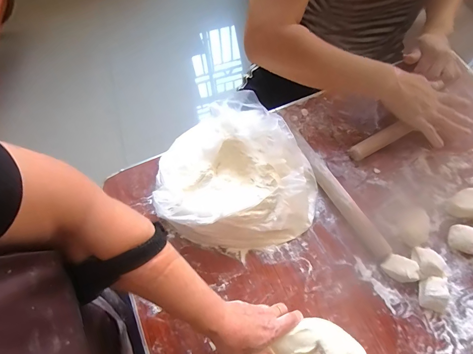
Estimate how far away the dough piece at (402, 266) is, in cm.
45.3
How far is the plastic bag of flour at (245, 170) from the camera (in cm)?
48.7
